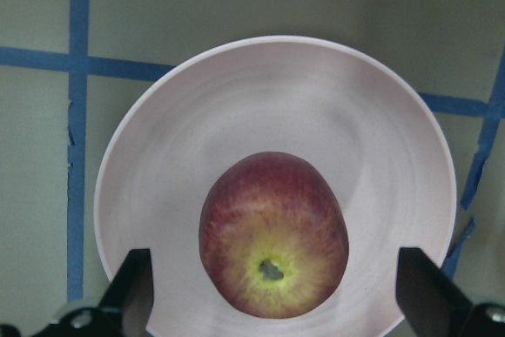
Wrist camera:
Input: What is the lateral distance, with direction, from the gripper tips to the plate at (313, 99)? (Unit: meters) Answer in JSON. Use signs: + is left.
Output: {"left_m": -0.024}
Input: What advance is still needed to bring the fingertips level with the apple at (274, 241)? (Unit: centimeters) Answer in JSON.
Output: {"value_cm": 1.5}
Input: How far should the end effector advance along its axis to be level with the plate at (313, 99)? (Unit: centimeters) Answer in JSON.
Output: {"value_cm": 7.6}
